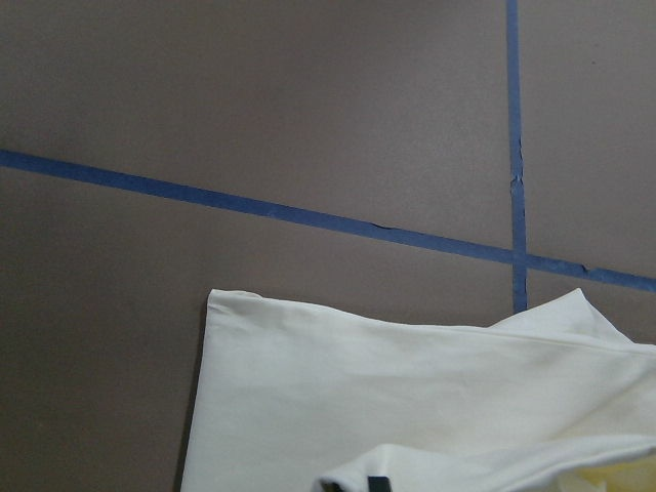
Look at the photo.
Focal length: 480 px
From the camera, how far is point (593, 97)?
It's roughly 14.7 in from the lens.

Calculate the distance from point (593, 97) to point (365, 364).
approx 11.2 in

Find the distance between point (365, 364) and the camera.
Close to 10.4 in.

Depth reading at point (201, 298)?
It's roughly 10.4 in from the lens.

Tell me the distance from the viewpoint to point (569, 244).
The depth is 12.8 in.

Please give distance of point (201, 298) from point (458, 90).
I get 9.2 in.

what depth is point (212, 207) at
I'd say 11.1 in.

